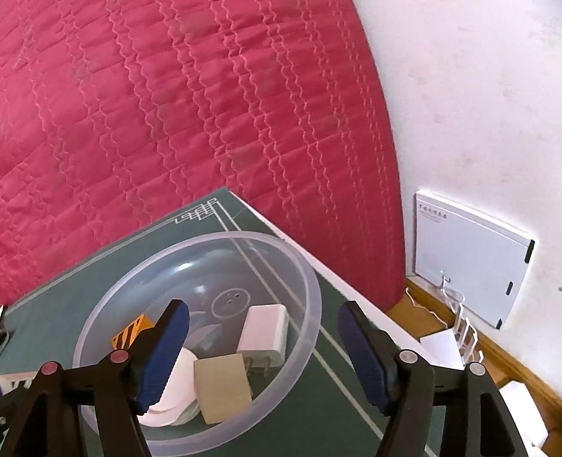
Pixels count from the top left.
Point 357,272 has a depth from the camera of 0.756 meters.
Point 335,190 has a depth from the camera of 0.620 meters.
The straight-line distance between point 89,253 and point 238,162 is 0.364 meters.
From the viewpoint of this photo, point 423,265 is 0.798 meters away.
